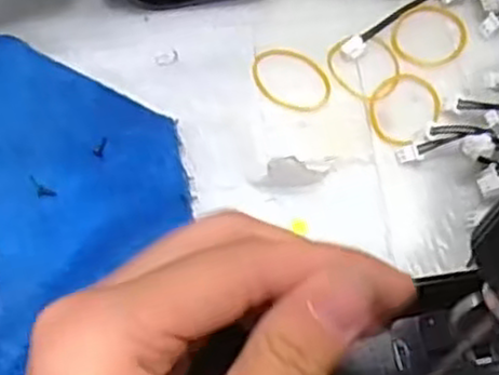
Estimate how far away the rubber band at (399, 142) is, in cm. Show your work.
Endpoints: (374, 135), (432, 84)
True span ≈ 3.1 cm
Span in pixels = √((432 − 374)² + (135 − 84)²) = 77 px
Focal length ≈ 780 px
Depth = focal length × true span ÷ span in pixels = 780 × 3.1 ÷ 77 = 31.4 cm
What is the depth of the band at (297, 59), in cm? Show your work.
Endpoints: (253, 80), (329, 80)
True span ≈ 3.1 cm
Span in pixels = 329 − 253 = 76 px
Depth = focal length × true span ÷ span in pixels = 780 × 3.1 ÷ 76 = 31.8 cm
